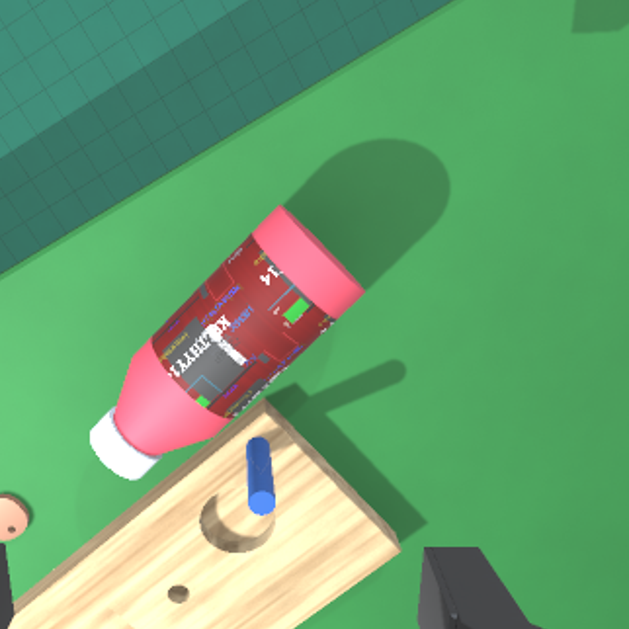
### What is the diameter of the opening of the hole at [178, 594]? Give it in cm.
1.1 cm

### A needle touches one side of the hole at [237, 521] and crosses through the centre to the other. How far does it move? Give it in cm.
3.6 cm

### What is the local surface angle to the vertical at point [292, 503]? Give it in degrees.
90 degrees

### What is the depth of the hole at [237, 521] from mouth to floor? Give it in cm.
0.9 cm

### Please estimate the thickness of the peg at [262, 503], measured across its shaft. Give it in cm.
1.1 cm

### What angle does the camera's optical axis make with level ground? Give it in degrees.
72 degrees

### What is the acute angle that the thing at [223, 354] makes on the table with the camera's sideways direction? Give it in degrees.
44 degrees

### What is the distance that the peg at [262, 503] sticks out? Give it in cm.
4.5 cm

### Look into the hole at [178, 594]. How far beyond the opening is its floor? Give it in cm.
1.0 cm

